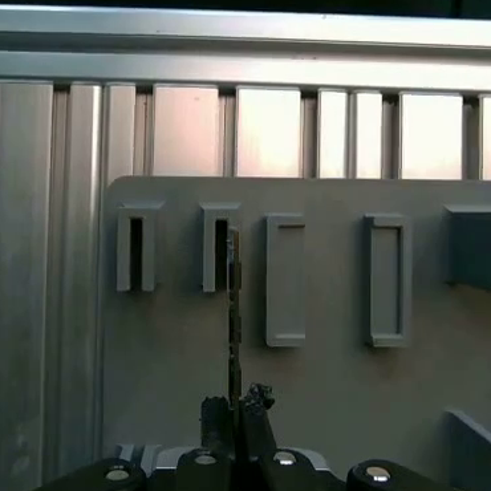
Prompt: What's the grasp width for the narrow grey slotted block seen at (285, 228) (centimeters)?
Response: 1.6cm

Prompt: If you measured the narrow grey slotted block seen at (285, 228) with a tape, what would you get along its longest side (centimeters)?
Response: 5.9cm

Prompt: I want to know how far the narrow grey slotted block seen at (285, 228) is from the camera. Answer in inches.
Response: 9.3in

